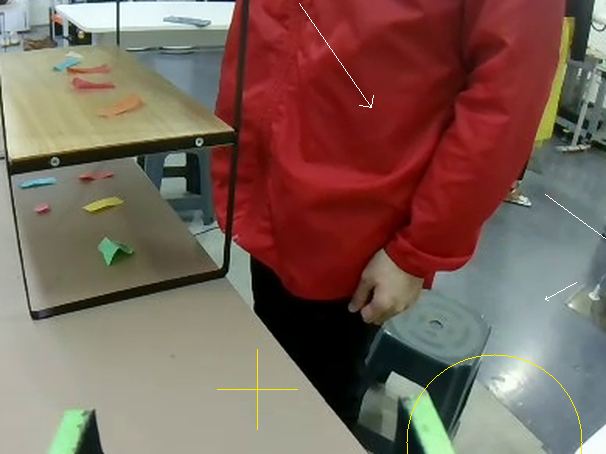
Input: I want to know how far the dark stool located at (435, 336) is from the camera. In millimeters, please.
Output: About 1211 millimeters from the camera.
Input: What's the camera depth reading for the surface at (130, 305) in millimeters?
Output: I'd say 514 millimeters.
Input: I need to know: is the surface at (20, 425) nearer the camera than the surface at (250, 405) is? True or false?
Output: true
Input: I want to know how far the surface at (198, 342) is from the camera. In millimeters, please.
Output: About 484 millimeters.
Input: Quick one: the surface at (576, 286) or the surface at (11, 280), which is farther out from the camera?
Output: The surface at (576, 286) is further away.
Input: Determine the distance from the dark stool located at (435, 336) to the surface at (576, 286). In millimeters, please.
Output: I'd say 1270 millimeters.
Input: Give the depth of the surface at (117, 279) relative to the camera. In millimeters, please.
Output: I'd estimate 547 millimeters.
